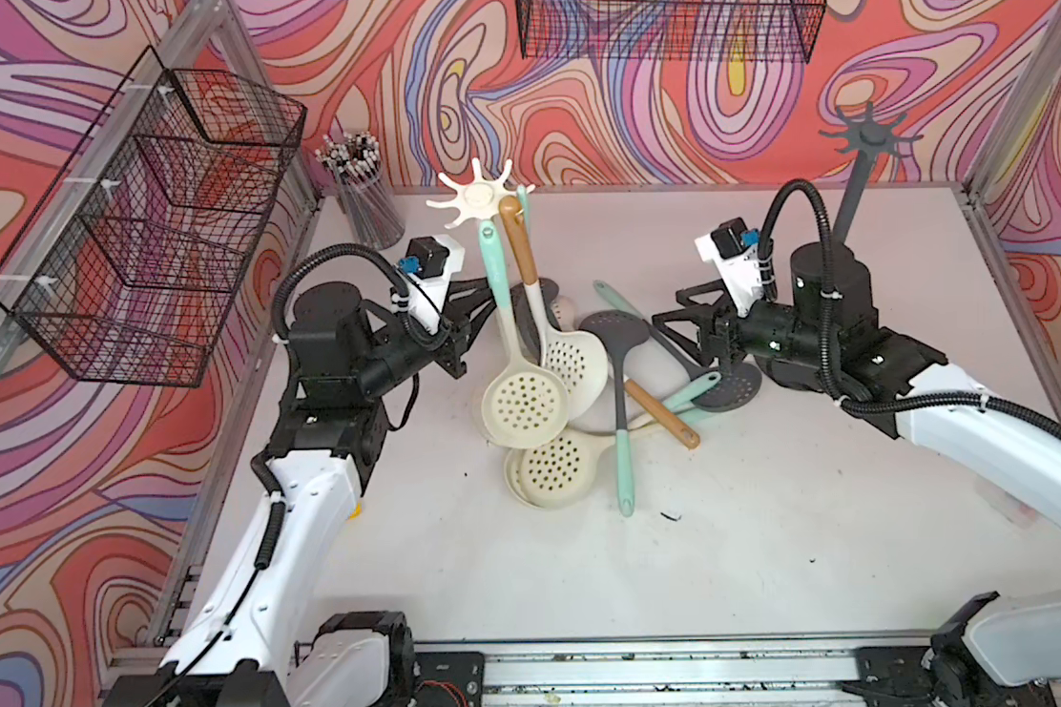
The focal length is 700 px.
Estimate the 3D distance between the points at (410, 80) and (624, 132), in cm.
35.4
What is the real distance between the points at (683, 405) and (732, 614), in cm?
25.8
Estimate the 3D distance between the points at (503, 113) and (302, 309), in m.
0.621
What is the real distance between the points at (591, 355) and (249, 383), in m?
0.542
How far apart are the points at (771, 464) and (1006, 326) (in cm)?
43.9
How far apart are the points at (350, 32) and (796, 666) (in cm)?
101.3
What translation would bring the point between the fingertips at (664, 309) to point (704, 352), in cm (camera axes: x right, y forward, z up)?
3.6, -6.9, -3.8
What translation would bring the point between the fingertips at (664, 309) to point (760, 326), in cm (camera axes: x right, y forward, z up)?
8.9, -8.7, -1.0
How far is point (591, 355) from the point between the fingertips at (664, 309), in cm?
14.7
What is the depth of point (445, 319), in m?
0.683
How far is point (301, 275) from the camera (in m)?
0.539
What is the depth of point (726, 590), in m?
0.826
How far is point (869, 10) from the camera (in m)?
1.016
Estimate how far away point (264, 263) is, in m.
1.122
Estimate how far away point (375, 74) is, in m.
1.084
